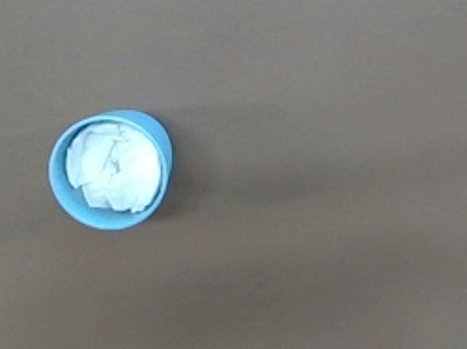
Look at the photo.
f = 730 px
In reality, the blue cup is 8 centimeters wide.
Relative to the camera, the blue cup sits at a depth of 50 centimeters.
